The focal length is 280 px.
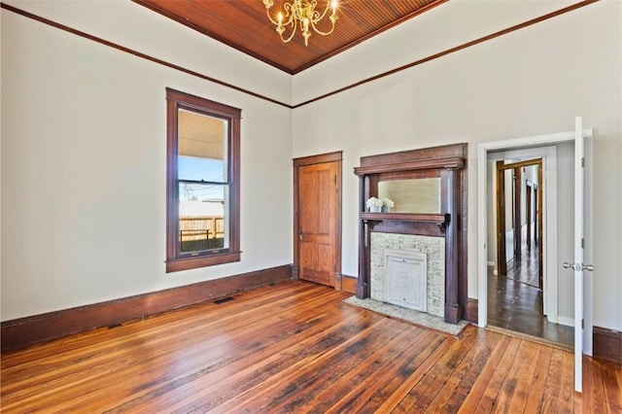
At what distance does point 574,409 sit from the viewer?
2.02 meters

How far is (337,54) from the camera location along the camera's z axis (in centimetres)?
504

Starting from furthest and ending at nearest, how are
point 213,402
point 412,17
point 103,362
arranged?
1. point 412,17
2. point 103,362
3. point 213,402

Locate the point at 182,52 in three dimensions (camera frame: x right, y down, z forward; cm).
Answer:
(-193, -231, 421)

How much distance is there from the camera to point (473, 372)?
2482 millimetres

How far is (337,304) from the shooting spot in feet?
13.9

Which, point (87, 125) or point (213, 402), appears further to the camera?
point (87, 125)

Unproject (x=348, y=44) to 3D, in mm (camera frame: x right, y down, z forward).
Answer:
(638, -2775, 4785)

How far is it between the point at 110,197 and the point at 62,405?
2.28 m

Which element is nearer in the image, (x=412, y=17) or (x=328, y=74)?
(x=412, y=17)

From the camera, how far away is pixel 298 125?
5.74m

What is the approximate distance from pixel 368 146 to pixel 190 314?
3686mm

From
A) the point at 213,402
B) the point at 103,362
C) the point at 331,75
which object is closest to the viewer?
the point at 213,402

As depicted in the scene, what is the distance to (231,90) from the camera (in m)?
4.85

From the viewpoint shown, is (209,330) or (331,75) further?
(331,75)

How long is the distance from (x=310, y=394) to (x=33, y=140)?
12.5ft

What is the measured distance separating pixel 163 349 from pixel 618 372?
4263mm

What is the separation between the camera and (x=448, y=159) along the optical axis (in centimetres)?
358

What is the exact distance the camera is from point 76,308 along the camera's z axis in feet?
10.8

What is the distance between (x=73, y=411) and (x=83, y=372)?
1.90 feet

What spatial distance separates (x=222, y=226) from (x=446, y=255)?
3536mm

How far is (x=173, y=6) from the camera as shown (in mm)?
3867

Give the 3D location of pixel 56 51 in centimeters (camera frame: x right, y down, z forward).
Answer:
(-288, -176, 318)
